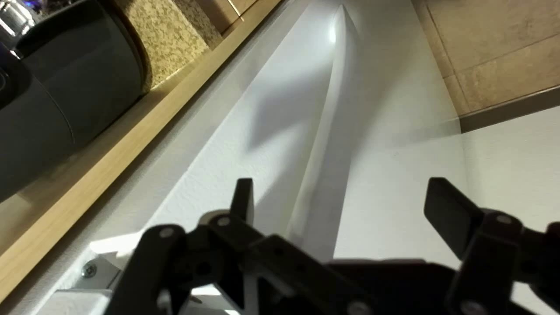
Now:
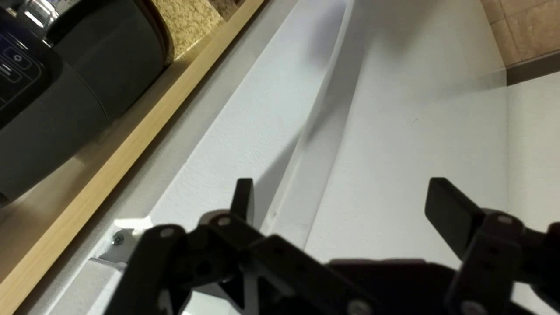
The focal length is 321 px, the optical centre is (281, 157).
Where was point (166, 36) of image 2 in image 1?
[145, 63]
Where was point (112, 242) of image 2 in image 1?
[82, 274]
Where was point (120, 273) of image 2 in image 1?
[106, 299]
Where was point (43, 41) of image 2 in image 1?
[12, 52]
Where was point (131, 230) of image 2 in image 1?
[113, 253]
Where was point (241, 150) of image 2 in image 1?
[244, 164]
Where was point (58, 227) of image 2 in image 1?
[14, 254]
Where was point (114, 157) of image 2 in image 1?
[90, 174]
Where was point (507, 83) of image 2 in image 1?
[461, 131]
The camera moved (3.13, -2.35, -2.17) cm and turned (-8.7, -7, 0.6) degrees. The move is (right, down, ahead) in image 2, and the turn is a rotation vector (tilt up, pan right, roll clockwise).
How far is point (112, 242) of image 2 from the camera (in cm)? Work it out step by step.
Match in image 1: (82, 274)
Lens distortion: small
Corrected for the turn = (82, 274) rotated by (8.7, 7, -0.6) degrees = (140, 217)
Parallax in x = 140 − 112 = 28 px
Pixels from centre = 140 − 281 = -141 px
Depth = (focal length × move right − pixels from centre × move ahead) / parallax = (321 × 3.13 − (-141) × (-2.17)) / 28 = (1004.73 − 305.97) / 28 = 698.76 / 28 = 25.0 cm
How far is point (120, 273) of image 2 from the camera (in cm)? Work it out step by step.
Match in image 1: (106, 299)
Lens distortion: small
Corrected for the turn = (106, 299) rotated by (8.7, 7, -0.6) degrees = (162, 240)
Parallax in x = 162 − 120 = 42 px
Pixels from centre = 162 − 281 = -119 px
Depth = (focal length × move right − pixels from centre × move ahead) / parallax = (321 × 3.13 − (-119) × (-2.17)) / 42 = (1004.73 − 258.23) / 42 = 746.5 / 42 = 17.8 cm
